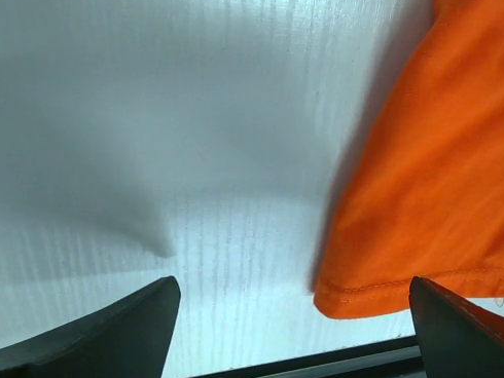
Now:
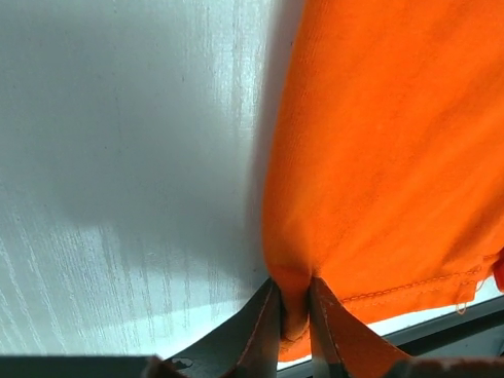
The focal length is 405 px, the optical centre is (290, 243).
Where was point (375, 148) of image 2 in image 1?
[433, 142]
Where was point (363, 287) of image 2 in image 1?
[417, 266]
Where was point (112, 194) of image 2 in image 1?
[250, 159]
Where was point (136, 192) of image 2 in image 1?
[266, 159]
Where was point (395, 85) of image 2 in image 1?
[450, 94]
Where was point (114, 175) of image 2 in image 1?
[255, 144]
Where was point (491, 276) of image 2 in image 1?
out of view
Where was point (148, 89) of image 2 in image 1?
[289, 84]
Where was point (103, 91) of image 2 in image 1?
[261, 84]
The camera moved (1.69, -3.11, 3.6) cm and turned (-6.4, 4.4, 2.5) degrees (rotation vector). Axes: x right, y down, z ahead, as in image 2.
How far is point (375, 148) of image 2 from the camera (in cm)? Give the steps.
Match in image 1: (433, 142)
Lens distortion: small
Without the rotation = (433, 142) rotated by (6.4, -4.4, -2.5) degrees = (398, 90)
Disparity in y = 90 − 148 = -58 px
Pixels from centre = 90 − 243 = -153 px
Depth = (focal length × move down − pixels from centre × move ahead) / disparity = (405 × (-3.11) − (-153) × 3.6) / (-58) = (-1259.55 − (-550.8)) / (-58) = -708.75 / (-58) = 12.2 cm
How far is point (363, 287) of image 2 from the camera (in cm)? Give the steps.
Match in image 1: (417, 266)
Lens distortion: small
Without the rotation = (417, 266) rotated by (6.4, -4.4, -2.5) degrees = (384, 216)
Disparity in y = 216 − 287 = -71 px
Pixels from centre = 216 − 243 = -27 px
Depth = (focal length × move down − pixels from centre × move ahead) / disparity = (405 × (-3.11) − (-27) × 3.6) / (-71) = (-1259.55 − (-97.2)) / (-71) = -1162.35 / (-71) = 16.4 cm
